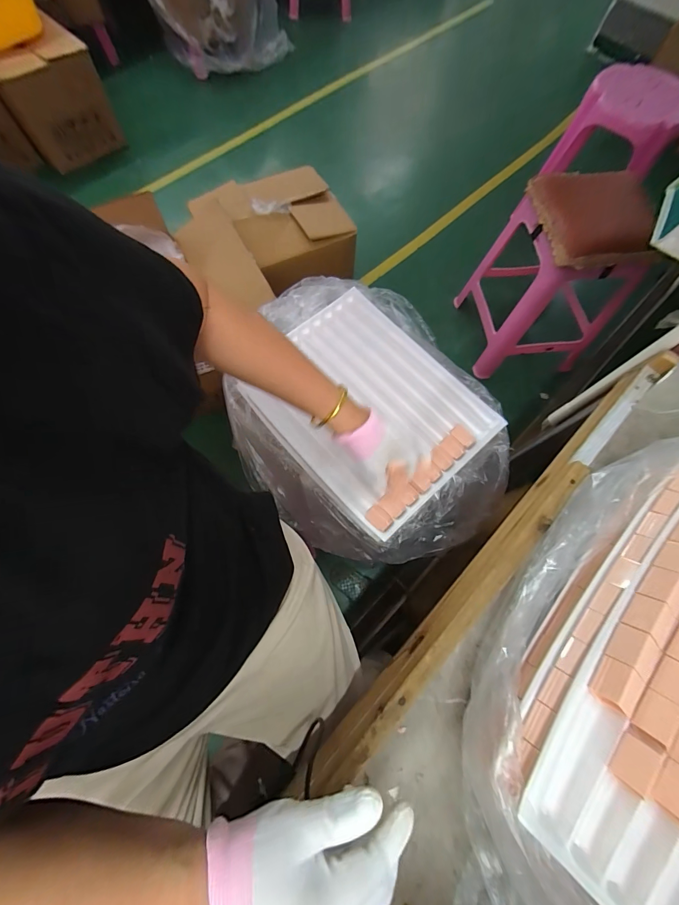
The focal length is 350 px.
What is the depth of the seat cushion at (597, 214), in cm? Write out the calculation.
Edges: (536, 216), (654, 216)
Real size ≈ 29.6 cm
Size in the image = 654 - 536 = 118 px
Depth = focal length × real size / size in the image = 350 × 29.6 / 118 = 87.8 cm
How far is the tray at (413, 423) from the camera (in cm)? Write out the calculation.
Edges: (230, 423), (507, 423)
Real size ≈ 49.9 cm
Size in the image = 507 - 230 = 277 px
Depth = focal length × real size / size in the image = 350 × 49.9 / 277 = 63.1 cm
